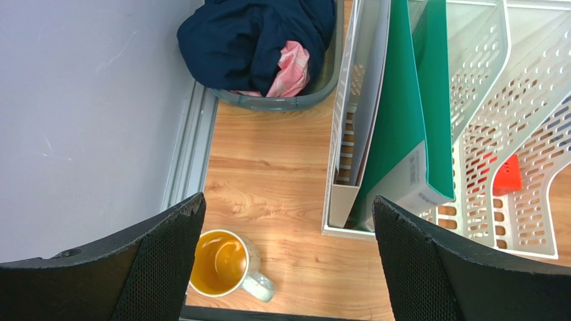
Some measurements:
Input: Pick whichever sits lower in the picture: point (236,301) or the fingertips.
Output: point (236,301)
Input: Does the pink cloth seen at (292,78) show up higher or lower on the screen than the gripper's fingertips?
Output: higher
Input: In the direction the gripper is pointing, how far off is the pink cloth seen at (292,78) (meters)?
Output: roughly 0.371 meters
